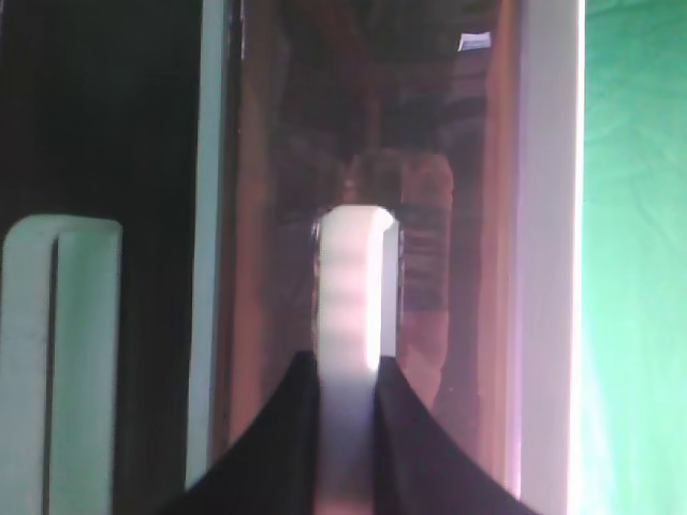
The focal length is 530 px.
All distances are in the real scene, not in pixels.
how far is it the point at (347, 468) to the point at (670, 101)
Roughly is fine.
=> Looks like 35 cm.
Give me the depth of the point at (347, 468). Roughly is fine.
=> Close to 10 cm.
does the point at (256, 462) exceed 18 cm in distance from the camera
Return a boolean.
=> false
